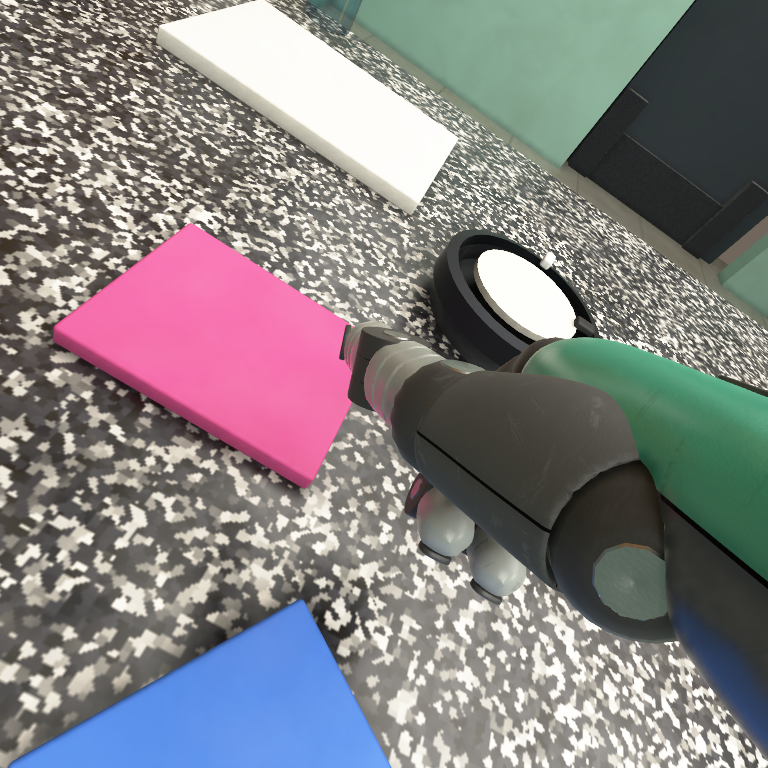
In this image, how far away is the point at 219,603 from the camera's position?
21.2 cm

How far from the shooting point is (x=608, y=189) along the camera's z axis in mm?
3603

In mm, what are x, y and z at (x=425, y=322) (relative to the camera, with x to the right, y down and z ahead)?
(29, -43, 386)

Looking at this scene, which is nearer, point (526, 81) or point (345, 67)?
point (345, 67)

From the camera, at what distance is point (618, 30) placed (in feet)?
9.552

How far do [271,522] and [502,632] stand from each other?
0.402ft

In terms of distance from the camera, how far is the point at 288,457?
0.830ft

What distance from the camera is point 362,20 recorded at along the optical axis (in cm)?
321.6

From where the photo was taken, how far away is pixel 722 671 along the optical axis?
7.1 centimetres

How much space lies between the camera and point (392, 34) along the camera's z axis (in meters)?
3.217

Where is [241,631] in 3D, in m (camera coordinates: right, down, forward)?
(-0.054, 0.093, 0.210)

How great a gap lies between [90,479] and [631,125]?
3881 millimetres

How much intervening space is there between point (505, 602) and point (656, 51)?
12.277 feet

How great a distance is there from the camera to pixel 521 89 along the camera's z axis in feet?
10.520

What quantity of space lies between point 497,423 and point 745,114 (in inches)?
156.99

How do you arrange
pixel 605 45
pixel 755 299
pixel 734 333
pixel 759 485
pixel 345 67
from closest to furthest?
1. pixel 759 485
2. pixel 345 67
3. pixel 734 333
4. pixel 605 45
5. pixel 755 299

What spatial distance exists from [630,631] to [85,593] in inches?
7.11

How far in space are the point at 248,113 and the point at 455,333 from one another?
245 mm

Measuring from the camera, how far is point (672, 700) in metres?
0.290

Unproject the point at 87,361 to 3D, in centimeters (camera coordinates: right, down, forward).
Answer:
(-13.0, -1.0, 24.5)

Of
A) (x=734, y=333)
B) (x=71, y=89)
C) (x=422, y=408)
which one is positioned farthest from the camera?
(x=734, y=333)

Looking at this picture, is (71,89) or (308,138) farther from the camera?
(308,138)

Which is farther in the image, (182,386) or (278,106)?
(278,106)
